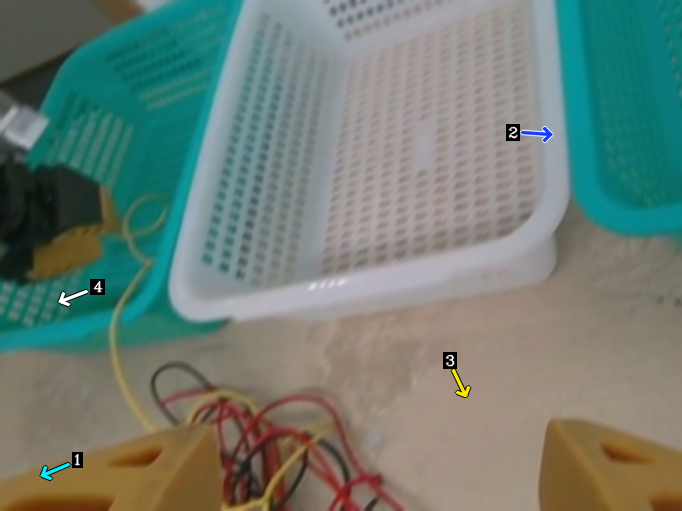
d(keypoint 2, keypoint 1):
31.2 cm
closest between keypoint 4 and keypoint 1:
Keypoint 1
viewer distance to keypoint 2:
34.4 cm
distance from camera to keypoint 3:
42.2 cm
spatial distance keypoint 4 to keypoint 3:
42.7 cm
